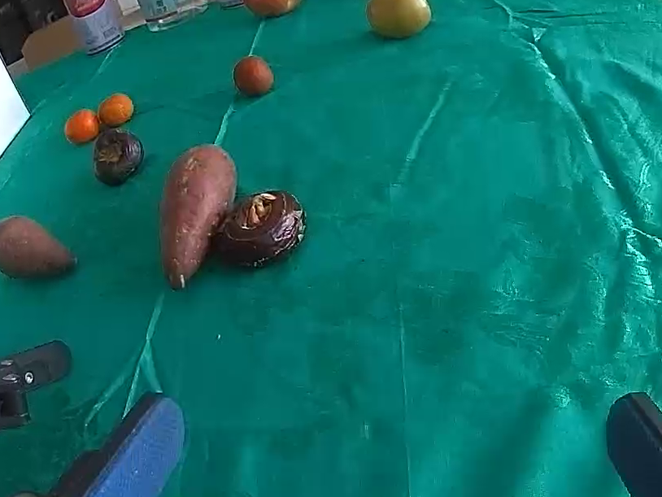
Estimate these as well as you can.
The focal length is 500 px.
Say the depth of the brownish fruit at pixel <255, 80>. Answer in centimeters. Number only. 35.5
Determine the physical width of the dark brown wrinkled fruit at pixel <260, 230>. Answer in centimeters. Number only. 4.8
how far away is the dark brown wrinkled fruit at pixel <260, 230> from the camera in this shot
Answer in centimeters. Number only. 23.1
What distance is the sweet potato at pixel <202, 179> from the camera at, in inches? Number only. 9.5
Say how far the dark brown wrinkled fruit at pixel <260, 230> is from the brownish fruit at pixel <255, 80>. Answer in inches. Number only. 7.0
